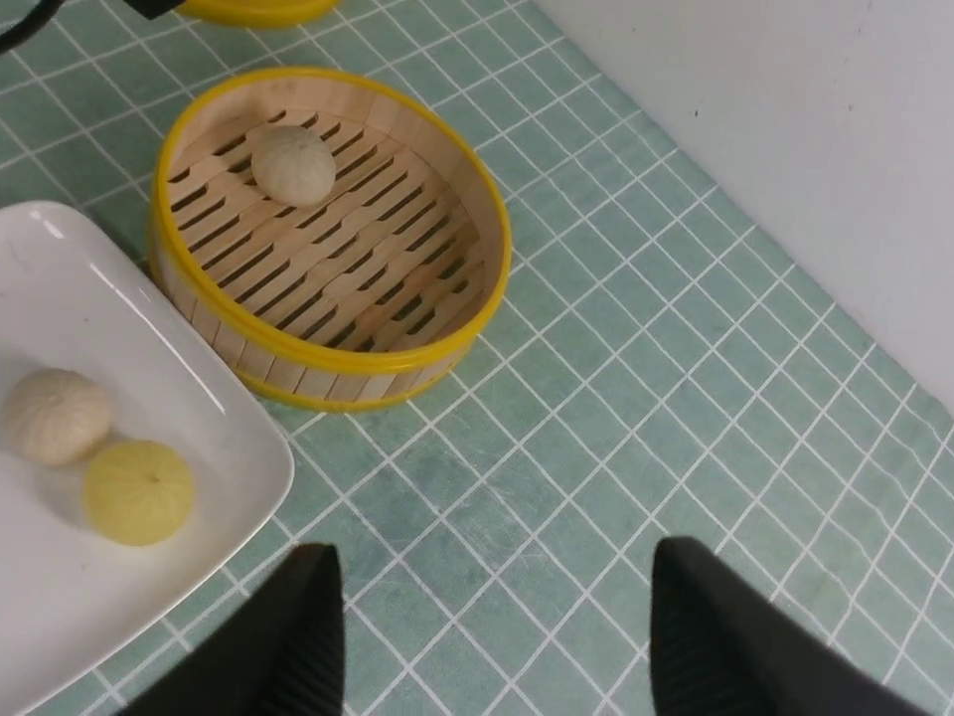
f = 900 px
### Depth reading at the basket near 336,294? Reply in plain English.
It's roughly 57.4cm from the lens.

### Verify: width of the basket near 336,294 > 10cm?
yes

